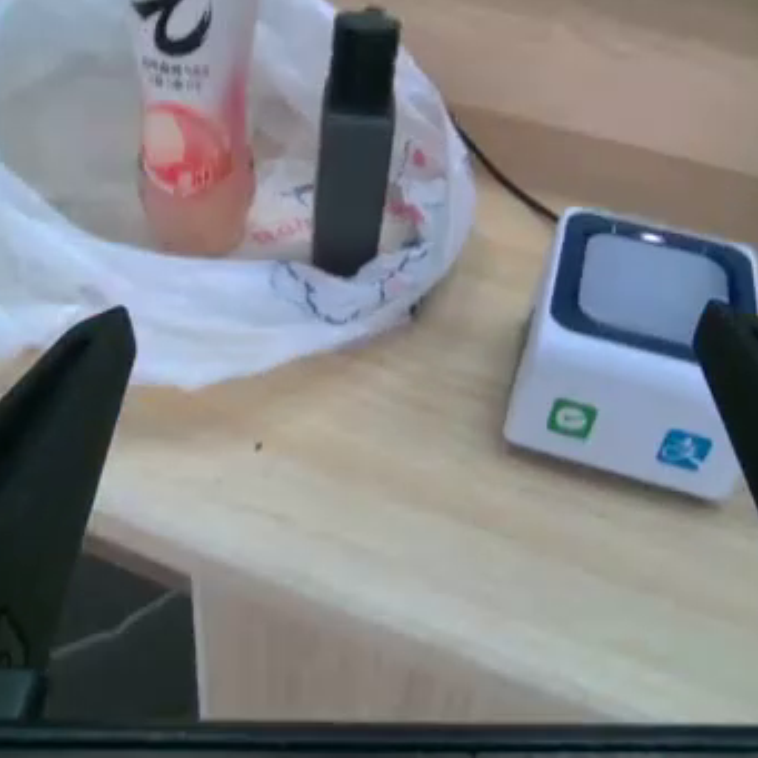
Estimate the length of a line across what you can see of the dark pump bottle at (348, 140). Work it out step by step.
Physical size ~ 3.4 cm
Edges: (319, 138), (392, 145)
Size in pixels = sqrt((392 - 319)**2 + (145 - 138)**2) = 73 px
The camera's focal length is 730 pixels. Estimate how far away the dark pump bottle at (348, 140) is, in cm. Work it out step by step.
Distance from the camera = focal length * physical size / size in pixels = 730 * 3.4 / 73 = 34.0 cm
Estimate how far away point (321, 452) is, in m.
0.308
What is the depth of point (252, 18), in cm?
34.1
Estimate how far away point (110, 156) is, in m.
0.447
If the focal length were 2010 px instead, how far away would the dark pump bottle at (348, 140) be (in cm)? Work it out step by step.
Distance from the camera = focal length * physical size / size in pixels = 2010 * 3.4 / 73 = 93.6 cm
